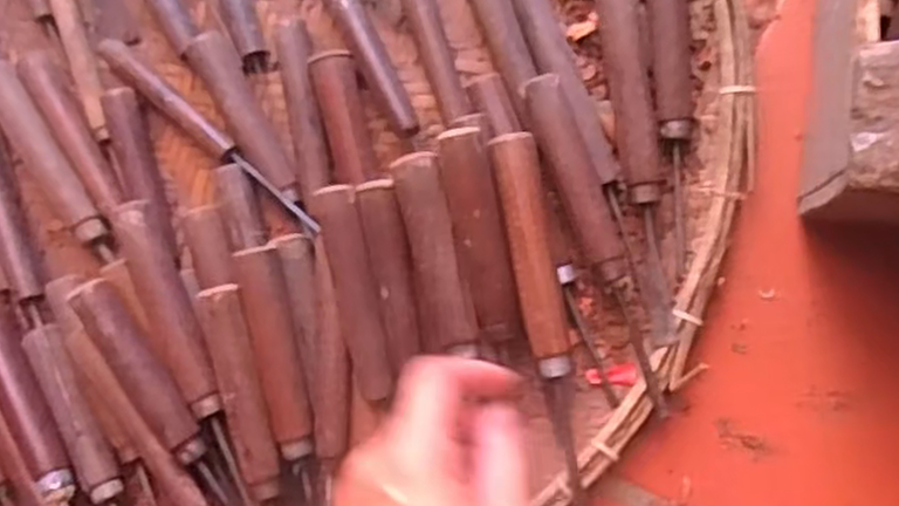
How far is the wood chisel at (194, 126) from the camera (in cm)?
48.2
